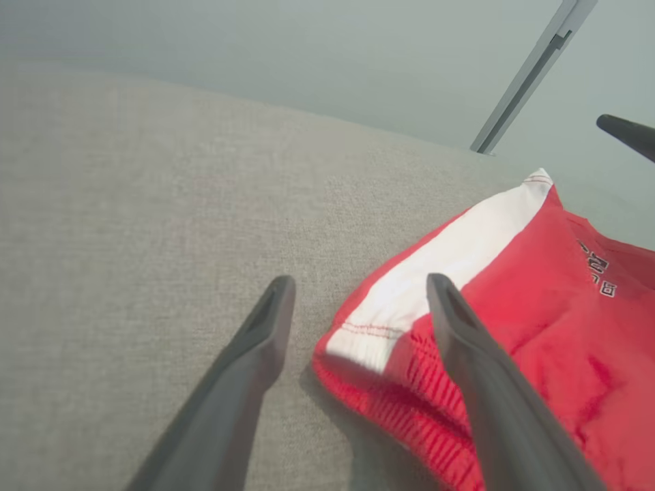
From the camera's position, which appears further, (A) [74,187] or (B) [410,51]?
(B) [410,51]

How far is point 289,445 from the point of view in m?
0.117

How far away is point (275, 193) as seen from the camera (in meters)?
0.207

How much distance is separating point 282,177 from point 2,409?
6.45 inches

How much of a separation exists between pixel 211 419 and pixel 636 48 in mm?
908

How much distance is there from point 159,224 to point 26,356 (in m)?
0.071

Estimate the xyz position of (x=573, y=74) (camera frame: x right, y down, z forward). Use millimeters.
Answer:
(481, -339, 610)

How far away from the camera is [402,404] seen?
113mm

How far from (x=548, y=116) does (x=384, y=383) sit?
0.790 meters

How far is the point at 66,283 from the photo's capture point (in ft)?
0.444

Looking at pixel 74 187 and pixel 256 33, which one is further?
pixel 256 33

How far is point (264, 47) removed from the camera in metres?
0.513

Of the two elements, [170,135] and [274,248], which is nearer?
[274,248]

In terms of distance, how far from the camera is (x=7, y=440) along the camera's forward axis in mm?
100

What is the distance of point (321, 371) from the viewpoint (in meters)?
0.121

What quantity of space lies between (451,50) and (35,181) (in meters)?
0.594

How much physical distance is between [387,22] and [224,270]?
51.3 cm

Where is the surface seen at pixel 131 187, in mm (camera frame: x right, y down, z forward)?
(-97, -28, 178)

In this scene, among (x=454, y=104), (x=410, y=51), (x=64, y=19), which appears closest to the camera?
(x=64, y=19)

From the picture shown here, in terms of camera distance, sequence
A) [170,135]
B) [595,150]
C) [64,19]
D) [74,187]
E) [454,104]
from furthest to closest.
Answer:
[595,150], [454,104], [64,19], [170,135], [74,187]

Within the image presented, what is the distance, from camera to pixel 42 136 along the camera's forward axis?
18.7cm

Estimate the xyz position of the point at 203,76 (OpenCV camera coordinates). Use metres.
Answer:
(-0.184, -0.254, 0.532)

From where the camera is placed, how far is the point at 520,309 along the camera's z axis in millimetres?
168
